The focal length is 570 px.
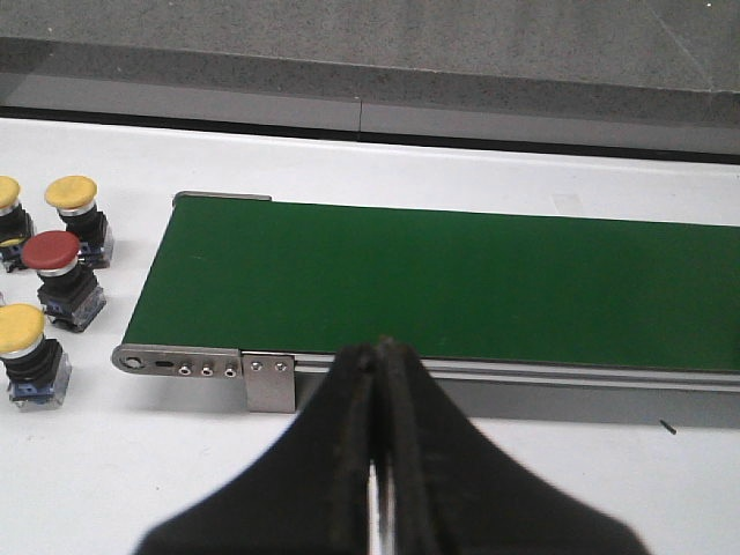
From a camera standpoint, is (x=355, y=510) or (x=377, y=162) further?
(x=377, y=162)

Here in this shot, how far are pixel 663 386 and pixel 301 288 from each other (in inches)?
10.11

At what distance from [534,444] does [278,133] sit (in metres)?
0.433

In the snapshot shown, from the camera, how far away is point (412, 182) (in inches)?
24.14

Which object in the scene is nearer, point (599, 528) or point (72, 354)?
point (599, 528)

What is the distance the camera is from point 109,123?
0.648 m

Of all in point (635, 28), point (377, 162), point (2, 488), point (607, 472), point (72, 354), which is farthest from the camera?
point (635, 28)

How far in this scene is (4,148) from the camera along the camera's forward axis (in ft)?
1.968

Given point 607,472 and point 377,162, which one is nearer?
point 607,472

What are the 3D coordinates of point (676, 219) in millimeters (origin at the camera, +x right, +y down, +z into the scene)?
(322, -34, 601)

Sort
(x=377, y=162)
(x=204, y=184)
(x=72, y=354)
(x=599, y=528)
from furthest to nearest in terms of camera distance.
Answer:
(x=377, y=162), (x=204, y=184), (x=72, y=354), (x=599, y=528)

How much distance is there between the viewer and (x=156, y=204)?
1.833 feet

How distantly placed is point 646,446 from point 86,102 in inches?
25.11

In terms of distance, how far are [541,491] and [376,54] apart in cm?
59.0

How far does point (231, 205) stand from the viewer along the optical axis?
0.462 metres

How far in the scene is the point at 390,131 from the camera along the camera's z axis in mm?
656

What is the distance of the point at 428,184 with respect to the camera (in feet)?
2.008

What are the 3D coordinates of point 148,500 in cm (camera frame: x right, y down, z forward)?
(-14.1, 15.7, 36.2)

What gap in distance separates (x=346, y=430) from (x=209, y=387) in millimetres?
365

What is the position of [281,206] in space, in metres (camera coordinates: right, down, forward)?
(-0.074, -0.037, 0.466)

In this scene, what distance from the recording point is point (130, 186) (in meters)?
0.573

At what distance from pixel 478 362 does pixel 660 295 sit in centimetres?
16.0

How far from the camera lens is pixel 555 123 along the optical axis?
2.102 feet
